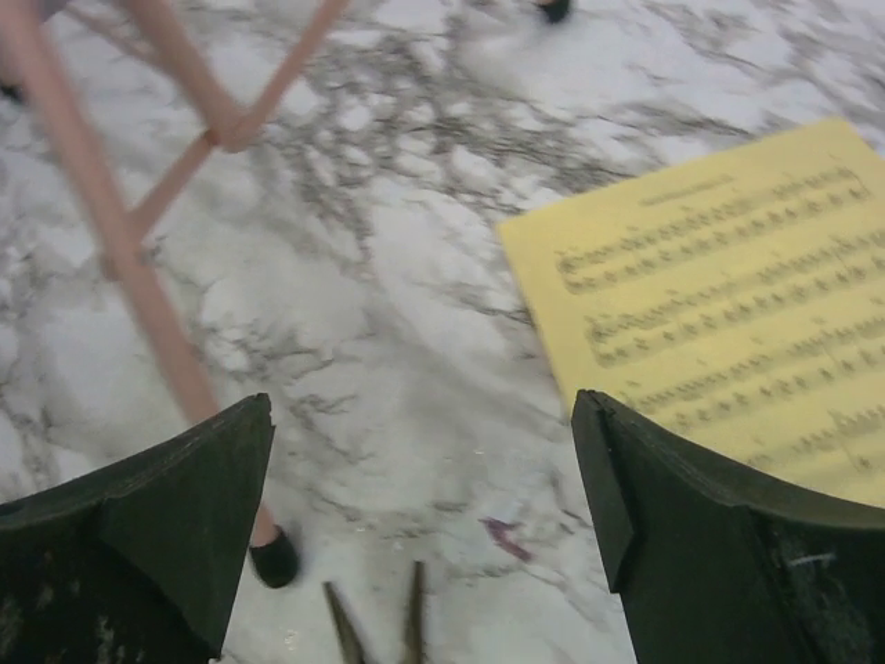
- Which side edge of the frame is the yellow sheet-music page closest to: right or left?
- right
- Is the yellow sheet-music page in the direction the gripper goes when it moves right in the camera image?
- yes
